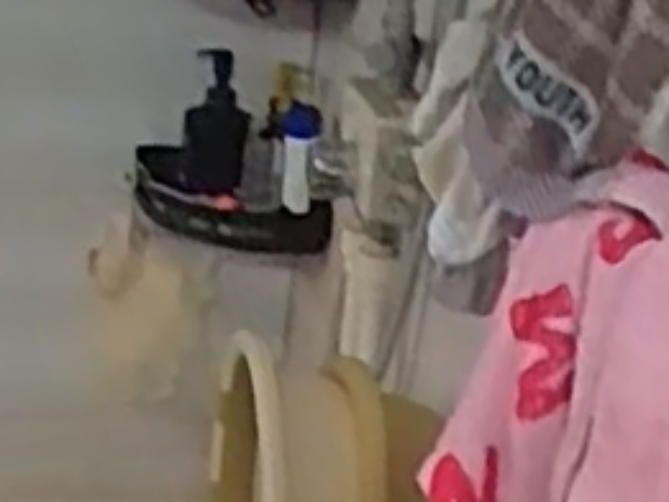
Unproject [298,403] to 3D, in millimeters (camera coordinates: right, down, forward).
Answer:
(-26, 109, 1128)

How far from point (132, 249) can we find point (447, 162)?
976 mm

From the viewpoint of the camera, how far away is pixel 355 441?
110.5cm

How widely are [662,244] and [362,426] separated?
0.458 metres

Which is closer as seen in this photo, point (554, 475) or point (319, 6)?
point (554, 475)

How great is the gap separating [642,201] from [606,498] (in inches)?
5.38

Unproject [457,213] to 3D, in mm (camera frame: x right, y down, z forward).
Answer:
(64, -19, 829)

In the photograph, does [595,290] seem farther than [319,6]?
No

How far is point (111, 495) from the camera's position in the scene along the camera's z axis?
6.612ft

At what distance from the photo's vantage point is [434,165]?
36.04 inches

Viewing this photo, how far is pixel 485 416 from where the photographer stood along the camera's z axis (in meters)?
0.743

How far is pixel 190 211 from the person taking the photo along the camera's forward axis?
5.750ft

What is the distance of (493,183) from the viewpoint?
0.794 meters

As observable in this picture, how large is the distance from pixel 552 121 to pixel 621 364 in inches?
4.67

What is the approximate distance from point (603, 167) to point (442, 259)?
0.481ft

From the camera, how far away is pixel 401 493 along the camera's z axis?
1.087 metres

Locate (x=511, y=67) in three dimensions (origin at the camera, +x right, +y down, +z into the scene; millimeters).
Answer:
(81, -83, 723)

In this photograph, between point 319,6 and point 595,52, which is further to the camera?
point 319,6

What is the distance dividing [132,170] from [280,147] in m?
0.169

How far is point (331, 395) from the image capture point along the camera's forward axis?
3.689ft

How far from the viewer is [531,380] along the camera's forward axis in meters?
0.731
